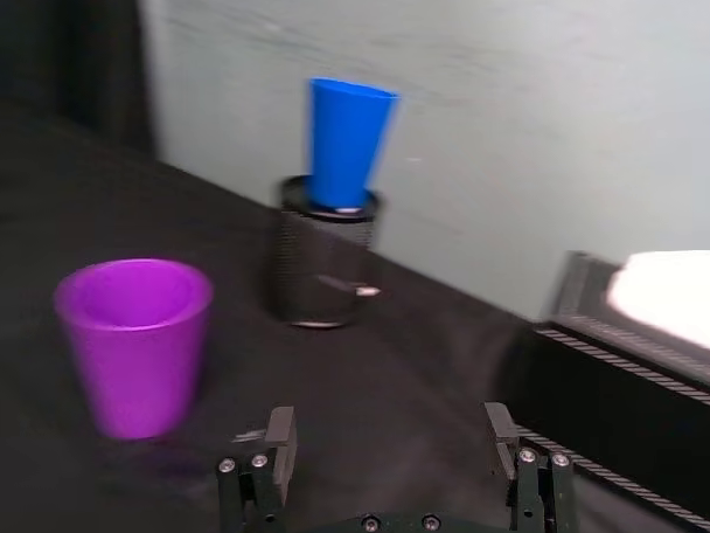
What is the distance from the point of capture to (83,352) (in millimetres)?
205

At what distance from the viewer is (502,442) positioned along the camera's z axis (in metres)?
0.146

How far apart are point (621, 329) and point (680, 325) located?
0.129ft

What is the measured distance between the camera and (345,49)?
2.411 ft

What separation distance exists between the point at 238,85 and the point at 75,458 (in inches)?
31.13

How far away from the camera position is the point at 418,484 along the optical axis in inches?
9.77

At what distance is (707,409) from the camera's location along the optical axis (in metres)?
0.221

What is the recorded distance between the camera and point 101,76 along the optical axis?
0.855 m

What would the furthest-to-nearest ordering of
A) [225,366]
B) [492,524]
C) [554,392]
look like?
1. [225,366]
2. [554,392]
3. [492,524]

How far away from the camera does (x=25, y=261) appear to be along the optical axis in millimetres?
368

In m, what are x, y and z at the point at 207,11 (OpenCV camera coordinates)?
(-0.279, -0.483, 0.864)

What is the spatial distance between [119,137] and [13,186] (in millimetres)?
497

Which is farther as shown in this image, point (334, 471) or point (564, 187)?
point (564, 187)

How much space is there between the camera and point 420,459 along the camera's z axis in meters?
0.263

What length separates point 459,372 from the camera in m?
0.340

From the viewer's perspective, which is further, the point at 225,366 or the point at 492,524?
the point at 225,366

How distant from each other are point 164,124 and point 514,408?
996 mm

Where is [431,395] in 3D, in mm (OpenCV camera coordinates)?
(52, 88, 313)

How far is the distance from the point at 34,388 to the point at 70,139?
19.62 inches

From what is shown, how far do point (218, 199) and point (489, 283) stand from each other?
0.428 metres

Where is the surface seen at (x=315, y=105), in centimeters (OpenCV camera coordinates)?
(-2.6, -10.7, 30.7)

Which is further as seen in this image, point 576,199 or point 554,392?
point 576,199

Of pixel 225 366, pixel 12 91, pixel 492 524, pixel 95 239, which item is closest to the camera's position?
pixel 492 524
